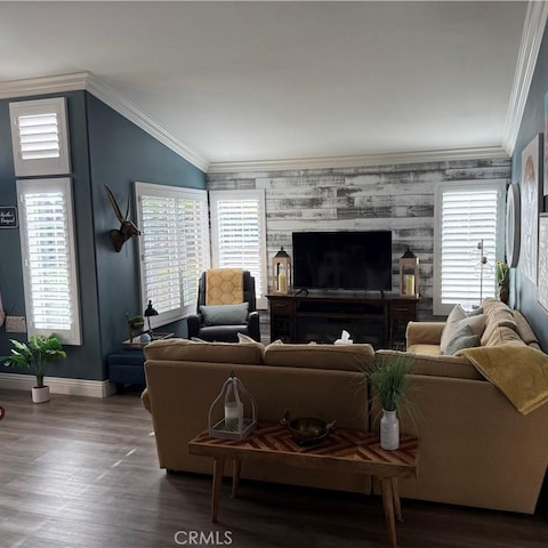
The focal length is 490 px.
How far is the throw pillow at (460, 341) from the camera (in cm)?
341.8
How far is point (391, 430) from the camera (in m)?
2.455
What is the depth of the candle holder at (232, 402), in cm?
262.9
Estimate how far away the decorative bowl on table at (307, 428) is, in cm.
257.2
